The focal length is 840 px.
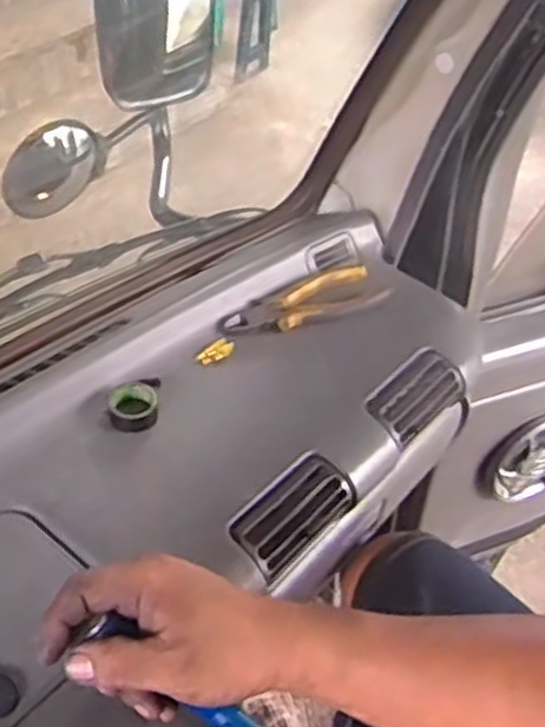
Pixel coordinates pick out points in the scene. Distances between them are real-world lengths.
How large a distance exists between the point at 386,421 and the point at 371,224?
24.9 centimetres

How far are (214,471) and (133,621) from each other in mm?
202

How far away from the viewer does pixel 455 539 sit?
1548 mm

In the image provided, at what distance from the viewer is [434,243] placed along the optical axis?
914 mm

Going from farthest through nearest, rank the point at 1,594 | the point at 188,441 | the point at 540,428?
the point at 540,428
the point at 188,441
the point at 1,594

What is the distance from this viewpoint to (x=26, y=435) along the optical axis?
65.0 centimetres

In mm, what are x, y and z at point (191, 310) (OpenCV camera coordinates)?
(-75, -49, 774)

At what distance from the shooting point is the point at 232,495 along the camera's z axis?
636 mm

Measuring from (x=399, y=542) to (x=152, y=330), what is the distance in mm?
283

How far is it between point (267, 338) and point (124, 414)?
157 millimetres

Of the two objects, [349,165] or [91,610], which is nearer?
[91,610]

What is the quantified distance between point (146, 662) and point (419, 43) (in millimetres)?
581

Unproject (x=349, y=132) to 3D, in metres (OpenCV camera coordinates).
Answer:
(0.079, -0.239, 0.870)

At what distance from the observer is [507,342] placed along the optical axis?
112.6 centimetres

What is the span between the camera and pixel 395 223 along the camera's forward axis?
0.872 meters

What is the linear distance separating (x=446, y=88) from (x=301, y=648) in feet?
1.738

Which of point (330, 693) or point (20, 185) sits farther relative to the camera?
point (20, 185)

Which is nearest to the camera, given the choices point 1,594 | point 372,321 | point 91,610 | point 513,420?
point 91,610

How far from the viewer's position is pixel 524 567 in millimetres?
2112

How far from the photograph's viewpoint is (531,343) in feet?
3.539

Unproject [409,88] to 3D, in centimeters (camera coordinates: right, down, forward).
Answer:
(12.9, -25.9, 79.8)

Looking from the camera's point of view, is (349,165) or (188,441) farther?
(349,165)

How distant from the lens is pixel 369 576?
0.711m
